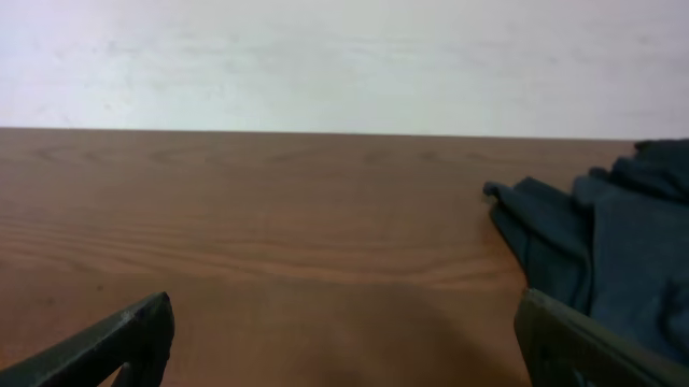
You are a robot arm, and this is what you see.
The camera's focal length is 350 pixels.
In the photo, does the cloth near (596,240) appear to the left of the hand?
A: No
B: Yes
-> A
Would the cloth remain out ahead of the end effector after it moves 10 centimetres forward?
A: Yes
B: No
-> A
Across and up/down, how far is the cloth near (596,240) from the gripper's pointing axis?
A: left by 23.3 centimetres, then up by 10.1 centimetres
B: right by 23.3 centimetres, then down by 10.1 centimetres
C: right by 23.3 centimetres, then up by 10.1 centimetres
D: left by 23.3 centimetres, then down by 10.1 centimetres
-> B
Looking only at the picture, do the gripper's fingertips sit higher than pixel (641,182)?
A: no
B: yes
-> A
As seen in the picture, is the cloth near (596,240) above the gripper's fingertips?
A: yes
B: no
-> A
